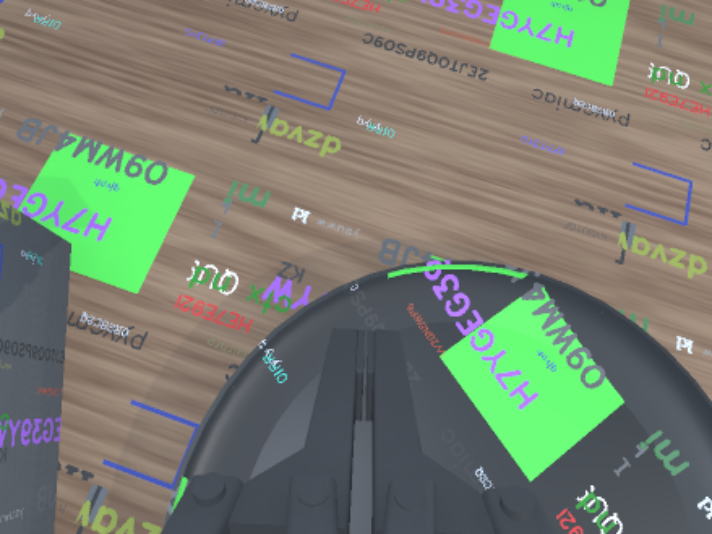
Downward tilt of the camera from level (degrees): 74
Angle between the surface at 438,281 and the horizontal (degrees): 30
